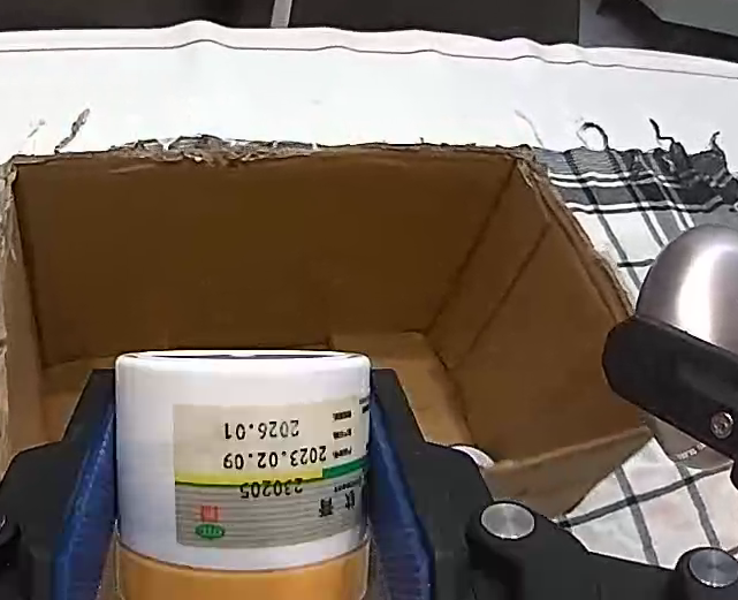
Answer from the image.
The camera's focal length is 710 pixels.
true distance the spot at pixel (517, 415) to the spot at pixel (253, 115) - 31.7 cm
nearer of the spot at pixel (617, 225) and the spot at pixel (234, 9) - the spot at pixel (617, 225)
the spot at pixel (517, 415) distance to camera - 34.5 cm
